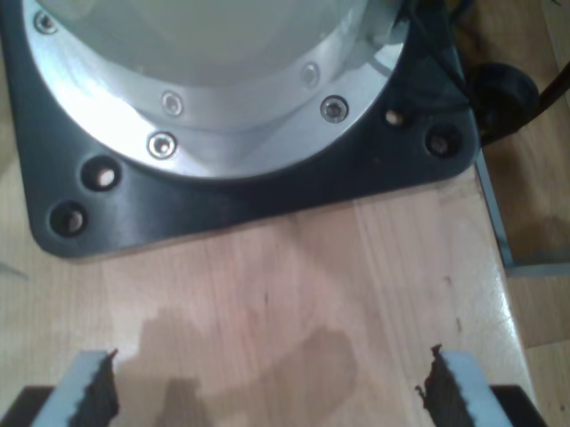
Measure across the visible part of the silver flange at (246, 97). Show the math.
Real size: about 9.9 cm
Opposite edges: (46, 85), (371, 105)
Size in the image = sqrt((371 - 46)^2 + (105 - 85)^2) = 326 px
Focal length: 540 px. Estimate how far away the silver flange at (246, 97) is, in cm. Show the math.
Distance = focal length * real size / size in the image = 540 * 9.9 / 326 = 16.4 cm
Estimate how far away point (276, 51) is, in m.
0.130
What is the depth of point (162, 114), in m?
0.161
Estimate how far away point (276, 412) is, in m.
0.171
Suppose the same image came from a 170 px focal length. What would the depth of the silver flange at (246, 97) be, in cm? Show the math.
Distance = focal length * real size / size in the image = 170 * 9.9 / 326 = 5.2 cm
